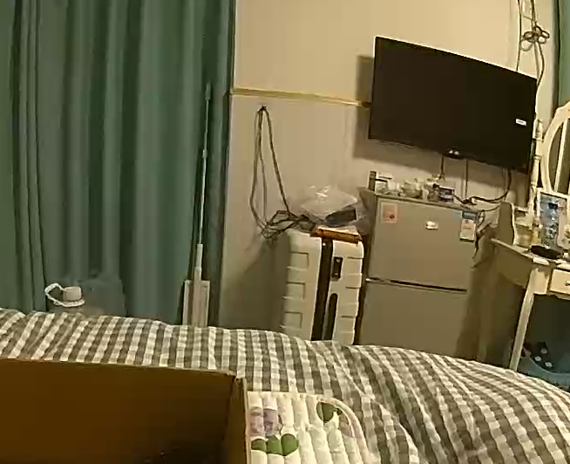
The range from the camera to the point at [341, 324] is 1.9m.
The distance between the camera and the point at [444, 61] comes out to 2.1m.
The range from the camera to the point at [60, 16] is 2.2m.
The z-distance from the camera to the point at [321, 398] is 0.5m.
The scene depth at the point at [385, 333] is 1.9m.
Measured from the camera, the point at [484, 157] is 2.2m away.
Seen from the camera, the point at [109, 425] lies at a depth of 0.4m.
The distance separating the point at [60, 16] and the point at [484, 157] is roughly 1.9m.
